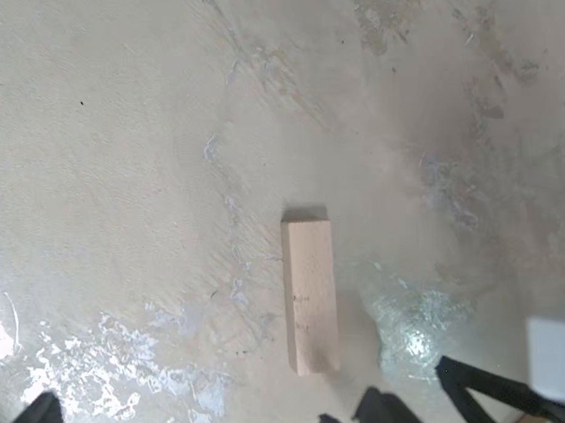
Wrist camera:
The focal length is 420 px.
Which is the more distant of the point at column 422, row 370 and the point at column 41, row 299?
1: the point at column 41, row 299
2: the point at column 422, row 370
2
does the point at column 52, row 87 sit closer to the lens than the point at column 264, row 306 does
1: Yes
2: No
1
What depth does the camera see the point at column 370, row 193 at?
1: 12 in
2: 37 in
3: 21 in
1
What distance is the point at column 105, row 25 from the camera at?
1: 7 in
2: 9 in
2
